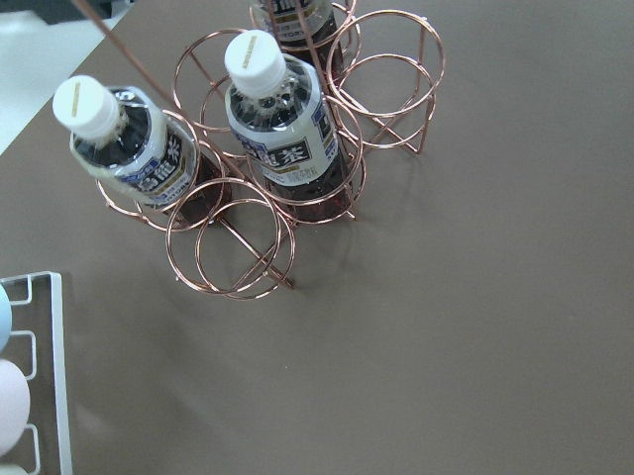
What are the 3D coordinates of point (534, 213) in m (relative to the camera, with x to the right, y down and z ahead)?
(0.198, -0.025, 0.420)

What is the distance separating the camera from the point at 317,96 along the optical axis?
0.910 ft

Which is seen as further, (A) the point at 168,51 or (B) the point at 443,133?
(A) the point at 168,51

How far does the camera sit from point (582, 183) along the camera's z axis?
421mm

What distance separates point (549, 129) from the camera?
0.435 m

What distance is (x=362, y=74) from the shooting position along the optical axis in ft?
1.526

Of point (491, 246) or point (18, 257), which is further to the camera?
point (18, 257)

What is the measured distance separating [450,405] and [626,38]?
391 mm

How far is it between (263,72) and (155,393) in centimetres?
31.2

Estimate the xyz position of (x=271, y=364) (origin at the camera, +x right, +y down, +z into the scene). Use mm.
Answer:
(-41, 112, 415)

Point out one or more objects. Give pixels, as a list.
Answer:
- copper wire basket (239, 248)

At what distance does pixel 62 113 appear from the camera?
0.886 feet

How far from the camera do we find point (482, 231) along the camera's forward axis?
1.381 ft

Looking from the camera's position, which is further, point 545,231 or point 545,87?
point 545,87

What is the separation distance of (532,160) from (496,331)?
0.162 meters

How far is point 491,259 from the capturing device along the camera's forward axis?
1.361 feet

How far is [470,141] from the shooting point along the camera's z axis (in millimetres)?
440

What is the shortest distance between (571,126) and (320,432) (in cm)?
36.4
